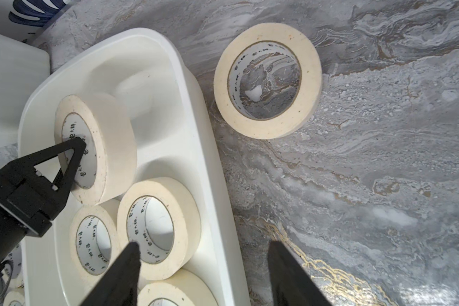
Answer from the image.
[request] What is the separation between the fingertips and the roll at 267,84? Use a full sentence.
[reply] Measured from the fingertips, the roll at 267,84 is 0.228 metres away.
